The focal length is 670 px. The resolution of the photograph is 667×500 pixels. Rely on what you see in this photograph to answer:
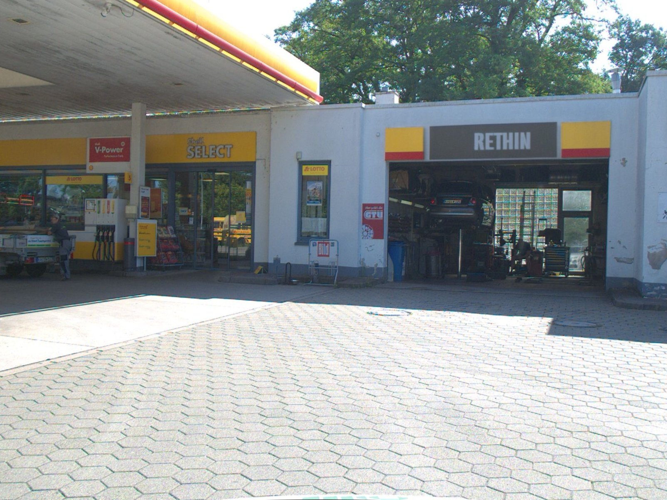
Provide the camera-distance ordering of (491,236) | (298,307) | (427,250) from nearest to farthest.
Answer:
(298,307), (427,250), (491,236)

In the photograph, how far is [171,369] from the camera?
6.40 meters

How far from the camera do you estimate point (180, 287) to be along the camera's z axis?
1397 centimetres

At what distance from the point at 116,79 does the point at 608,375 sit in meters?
13.9

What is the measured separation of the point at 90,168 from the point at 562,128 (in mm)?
13050

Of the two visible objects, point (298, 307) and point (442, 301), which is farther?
point (442, 301)

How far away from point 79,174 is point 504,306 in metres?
14.9

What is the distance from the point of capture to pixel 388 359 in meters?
7.12

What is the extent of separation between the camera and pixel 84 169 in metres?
21.2

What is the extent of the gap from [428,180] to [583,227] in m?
6.99

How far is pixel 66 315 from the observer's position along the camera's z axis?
968cm

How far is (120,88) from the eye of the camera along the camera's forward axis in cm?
1770

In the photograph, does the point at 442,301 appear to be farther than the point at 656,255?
No

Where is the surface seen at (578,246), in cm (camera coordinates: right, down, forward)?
(894, -11, 2476)

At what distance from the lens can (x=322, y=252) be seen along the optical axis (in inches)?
713

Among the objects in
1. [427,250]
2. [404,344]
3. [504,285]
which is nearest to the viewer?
[404,344]

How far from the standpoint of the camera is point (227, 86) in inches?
674

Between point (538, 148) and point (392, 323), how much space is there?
8915mm

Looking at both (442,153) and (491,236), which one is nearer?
(442,153)

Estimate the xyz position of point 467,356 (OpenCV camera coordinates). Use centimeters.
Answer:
(146, 110, 738)

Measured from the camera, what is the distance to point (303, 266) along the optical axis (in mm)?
18336

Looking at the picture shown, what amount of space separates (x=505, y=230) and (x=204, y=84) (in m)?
13.4

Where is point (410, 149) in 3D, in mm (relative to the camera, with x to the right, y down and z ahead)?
(2011, -2492, 17558)
